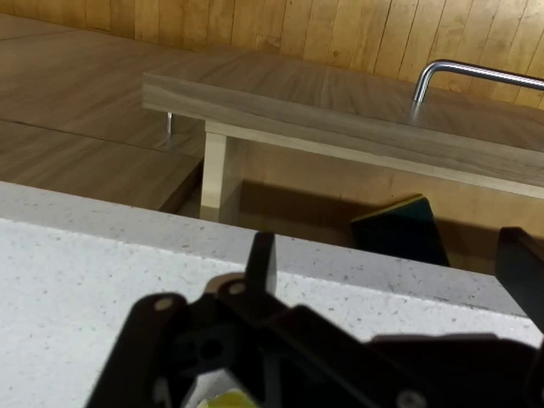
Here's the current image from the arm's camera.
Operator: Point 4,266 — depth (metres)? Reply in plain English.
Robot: In this image, the depth of point 4,266 is roughly 0.24 metres.
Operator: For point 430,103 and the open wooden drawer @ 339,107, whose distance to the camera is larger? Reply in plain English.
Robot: Of point 430,103 and the open wooden drawer @ 339,107, the camera is farther from point 430,103.
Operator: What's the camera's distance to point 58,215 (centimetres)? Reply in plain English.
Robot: Point 58,215 is at a depth of 24 centimetres.
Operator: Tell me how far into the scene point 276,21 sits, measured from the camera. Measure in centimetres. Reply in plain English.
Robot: Seen from the camera, point 276,21 lies at a depth of 95 centimetres.
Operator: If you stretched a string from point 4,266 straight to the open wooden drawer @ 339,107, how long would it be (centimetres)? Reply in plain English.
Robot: A string stretched from point 4,266 to the open wooden drawer @ 339,107 would measure 20 centimetres.
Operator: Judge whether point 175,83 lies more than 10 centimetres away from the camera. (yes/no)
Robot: Yes.
